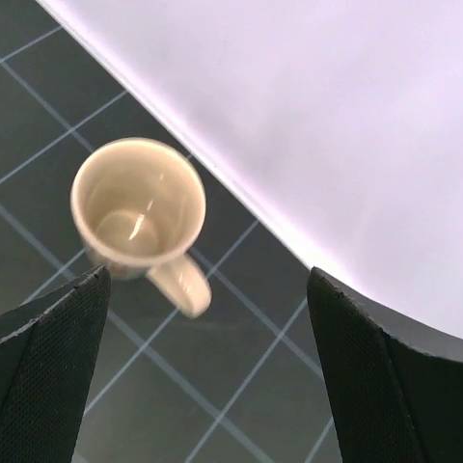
Operator: If the picture stays fixed, which way must the frame move to put the mug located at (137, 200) in the centre, left or right?
Robot: Left
Operator: Scanning the photo from top to bottom, do you reach the mug before the handle?
Robot: Yes
